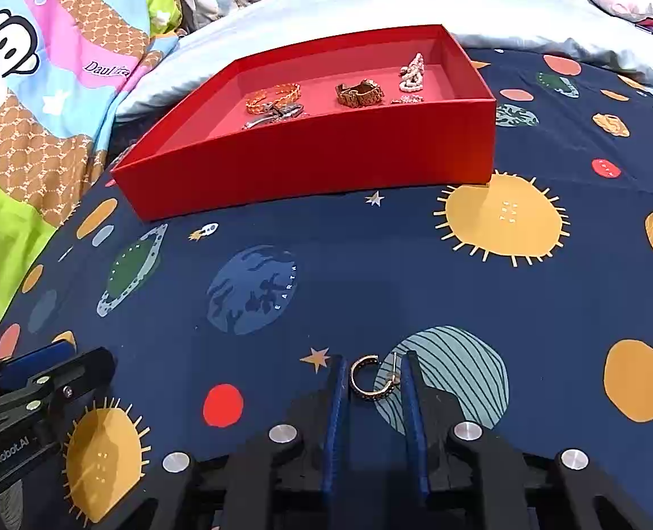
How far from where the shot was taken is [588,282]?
123mm

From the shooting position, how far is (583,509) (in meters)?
0.041

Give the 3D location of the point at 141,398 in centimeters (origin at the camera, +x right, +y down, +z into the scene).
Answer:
(-9.1, 6.2, 14.4)

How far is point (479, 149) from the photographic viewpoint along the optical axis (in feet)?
0.529

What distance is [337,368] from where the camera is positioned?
4.38 inches

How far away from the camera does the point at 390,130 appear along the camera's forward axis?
163mm

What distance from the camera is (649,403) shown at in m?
0.081

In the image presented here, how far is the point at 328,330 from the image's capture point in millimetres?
145

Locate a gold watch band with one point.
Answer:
(359, 93)

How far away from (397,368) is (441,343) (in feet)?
0.064

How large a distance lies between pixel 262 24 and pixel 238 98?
39.5 cm

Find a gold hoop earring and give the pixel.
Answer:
(374, 378)

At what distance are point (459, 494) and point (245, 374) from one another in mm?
102

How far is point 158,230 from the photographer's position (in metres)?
0.228

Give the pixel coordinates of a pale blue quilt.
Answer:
(430, 7)

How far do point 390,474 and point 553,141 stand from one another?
0.742ft

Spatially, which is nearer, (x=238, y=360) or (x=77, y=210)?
(x=238, y=360)

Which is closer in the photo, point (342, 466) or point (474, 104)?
point (342, 466)

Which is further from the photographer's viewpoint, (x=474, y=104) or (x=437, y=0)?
(x=437, y=0)

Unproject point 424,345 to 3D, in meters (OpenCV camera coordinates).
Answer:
(0.037, 0.031, 0.128)
